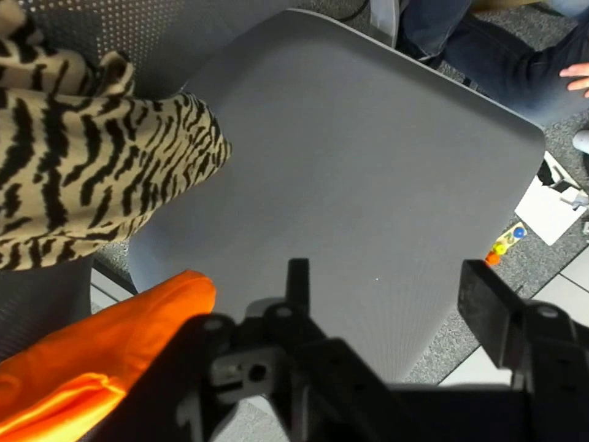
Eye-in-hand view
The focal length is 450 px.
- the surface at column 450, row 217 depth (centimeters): 66
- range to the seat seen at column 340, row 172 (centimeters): 61
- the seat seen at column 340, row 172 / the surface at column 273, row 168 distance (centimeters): 9
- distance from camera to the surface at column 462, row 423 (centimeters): 8
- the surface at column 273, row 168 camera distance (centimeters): 60
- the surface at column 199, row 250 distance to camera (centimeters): 63
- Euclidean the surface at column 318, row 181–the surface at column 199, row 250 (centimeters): 19
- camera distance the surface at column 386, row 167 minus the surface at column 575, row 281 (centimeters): -108
